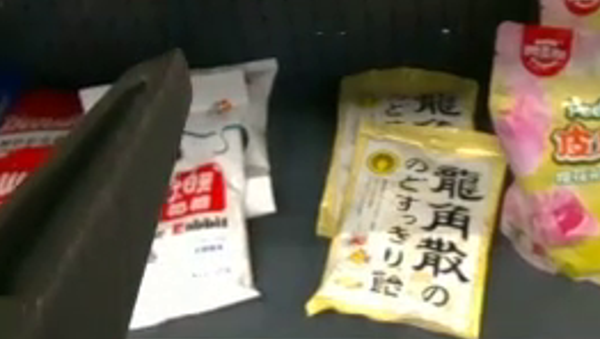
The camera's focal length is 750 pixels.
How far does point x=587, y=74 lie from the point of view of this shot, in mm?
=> Around 486 millimetres.
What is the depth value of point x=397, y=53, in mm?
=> Its depth is about 729 millimetres.
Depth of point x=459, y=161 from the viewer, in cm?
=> Its depth is about 64.1 centimetres.
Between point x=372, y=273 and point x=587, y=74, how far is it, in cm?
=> It comes to 22.3 centimetres.
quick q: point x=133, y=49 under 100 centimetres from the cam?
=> Yes.
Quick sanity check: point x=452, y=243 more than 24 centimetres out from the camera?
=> Yes.
